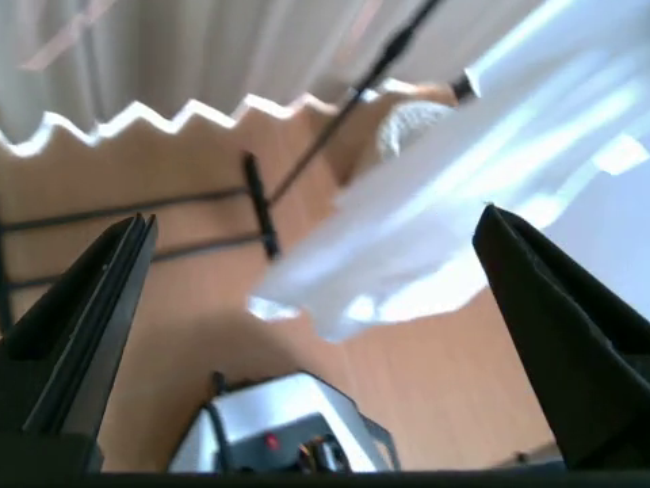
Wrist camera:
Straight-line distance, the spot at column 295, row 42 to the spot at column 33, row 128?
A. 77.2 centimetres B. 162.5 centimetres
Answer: A. 77.2 centimetres
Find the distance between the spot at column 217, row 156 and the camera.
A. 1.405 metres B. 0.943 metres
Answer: A. 1.405 metres
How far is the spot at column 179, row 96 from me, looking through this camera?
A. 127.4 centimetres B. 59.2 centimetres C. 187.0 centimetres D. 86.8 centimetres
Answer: A. 127.4 centimetres
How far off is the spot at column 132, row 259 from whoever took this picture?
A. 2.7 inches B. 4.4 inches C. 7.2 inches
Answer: C. 7.2 inches
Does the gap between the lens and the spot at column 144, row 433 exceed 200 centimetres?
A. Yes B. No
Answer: B. No
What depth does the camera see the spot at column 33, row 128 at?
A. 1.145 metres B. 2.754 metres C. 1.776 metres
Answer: A. 1.145 metres
